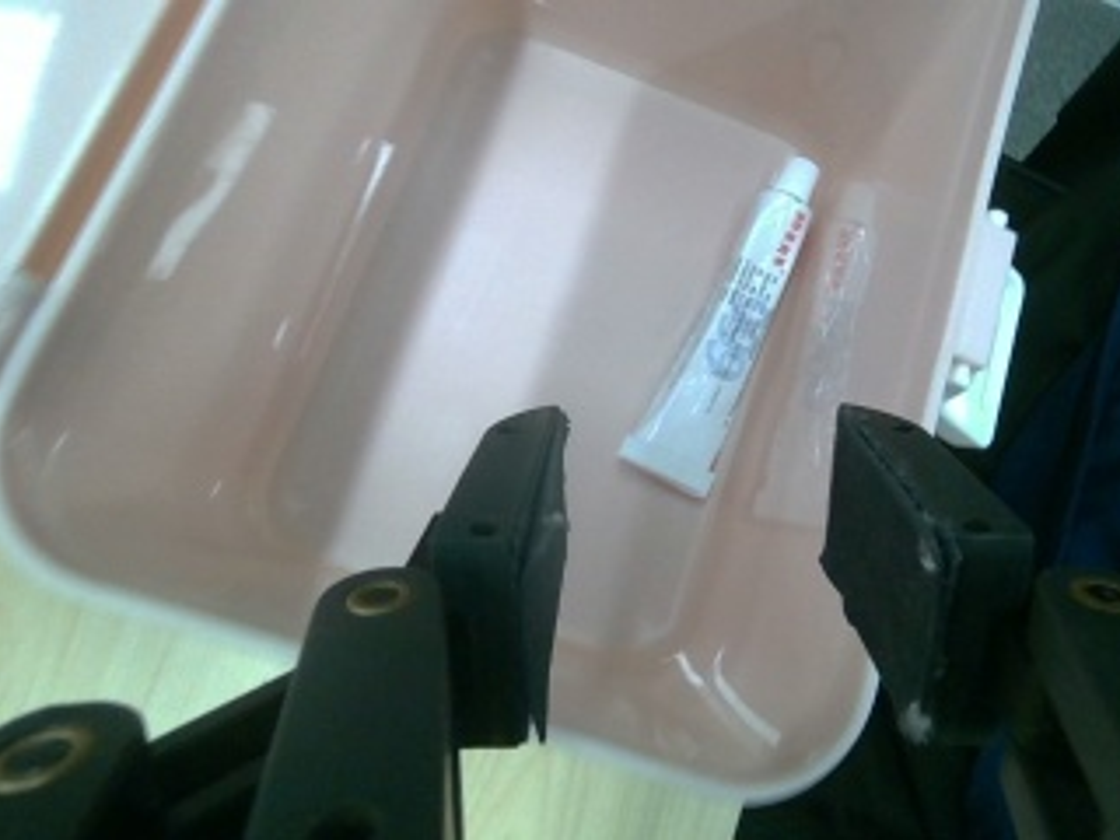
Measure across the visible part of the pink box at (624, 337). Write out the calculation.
Real size: about 16.0 cm
Edge pixels: (101, 213), (928, 410)
Apparent size = sqrt((928 - 101)^2 + (410 - 213)^2) = 850 px
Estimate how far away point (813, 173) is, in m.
0.281
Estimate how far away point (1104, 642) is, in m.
0.062
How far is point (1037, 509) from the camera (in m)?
0.338
